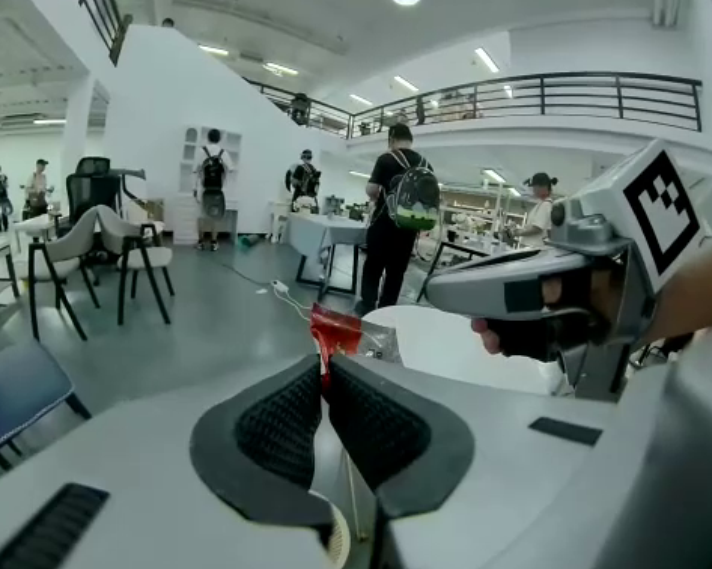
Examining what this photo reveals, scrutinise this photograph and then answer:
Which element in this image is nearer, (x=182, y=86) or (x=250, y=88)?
(x=182, y=86)

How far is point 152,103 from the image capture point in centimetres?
203.6

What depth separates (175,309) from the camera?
1.543m

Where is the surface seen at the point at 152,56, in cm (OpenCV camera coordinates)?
(-324.9, -363.5, 162.7)

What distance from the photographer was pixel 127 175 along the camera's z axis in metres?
1.669

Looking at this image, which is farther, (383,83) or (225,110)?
(383,83)

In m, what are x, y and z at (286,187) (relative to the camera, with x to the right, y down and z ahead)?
(-1.408, -1.991, 4.252)

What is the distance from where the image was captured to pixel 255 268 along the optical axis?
274.8 centimetres

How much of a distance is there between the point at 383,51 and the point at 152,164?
7.053 m

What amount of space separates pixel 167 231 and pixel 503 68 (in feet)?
31.519

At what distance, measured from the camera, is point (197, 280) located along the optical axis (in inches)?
81.68

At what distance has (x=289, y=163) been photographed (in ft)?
13.871

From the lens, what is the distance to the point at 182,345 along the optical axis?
1.246m

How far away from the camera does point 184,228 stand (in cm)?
291.5

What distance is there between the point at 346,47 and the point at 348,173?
4.475 metres

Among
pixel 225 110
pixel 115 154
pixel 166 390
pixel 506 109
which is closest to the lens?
pixel 166 390

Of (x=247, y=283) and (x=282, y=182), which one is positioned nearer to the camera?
(x=247, y=283)

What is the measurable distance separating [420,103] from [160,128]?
19.597ft

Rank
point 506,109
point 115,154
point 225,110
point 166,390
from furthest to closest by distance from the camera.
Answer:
1. point 506,109
2. point 225,110
3. point 115,154
4. point 166,390

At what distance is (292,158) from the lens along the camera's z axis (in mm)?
4260

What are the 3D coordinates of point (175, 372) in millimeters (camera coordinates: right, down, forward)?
(-984, 546, 1042)

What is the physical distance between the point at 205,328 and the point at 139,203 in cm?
207.2

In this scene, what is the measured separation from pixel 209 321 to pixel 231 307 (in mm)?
266
